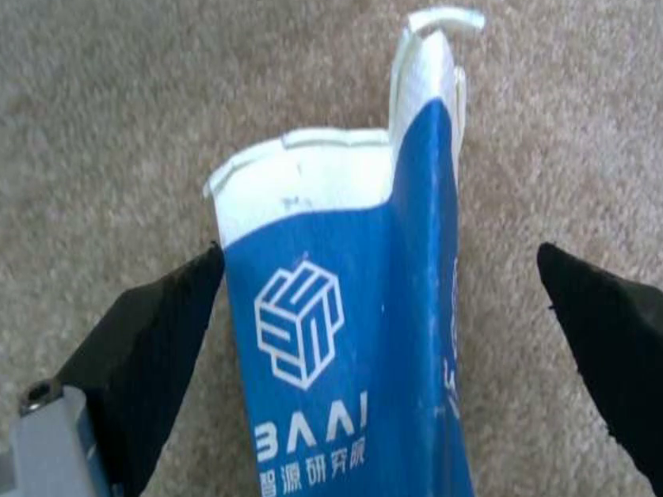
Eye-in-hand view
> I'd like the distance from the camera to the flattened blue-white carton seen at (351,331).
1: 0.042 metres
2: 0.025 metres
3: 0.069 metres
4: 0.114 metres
4
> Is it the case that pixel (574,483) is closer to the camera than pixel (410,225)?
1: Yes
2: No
2
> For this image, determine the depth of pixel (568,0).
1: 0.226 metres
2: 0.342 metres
1
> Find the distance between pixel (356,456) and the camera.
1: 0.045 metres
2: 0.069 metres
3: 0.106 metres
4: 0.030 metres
3
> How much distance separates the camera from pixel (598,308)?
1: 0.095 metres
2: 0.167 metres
1
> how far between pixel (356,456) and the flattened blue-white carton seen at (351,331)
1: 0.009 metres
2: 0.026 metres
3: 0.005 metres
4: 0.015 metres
2
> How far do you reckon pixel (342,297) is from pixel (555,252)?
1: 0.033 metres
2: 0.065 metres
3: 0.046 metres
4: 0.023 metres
2
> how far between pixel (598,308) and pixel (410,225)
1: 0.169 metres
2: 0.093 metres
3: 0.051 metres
3
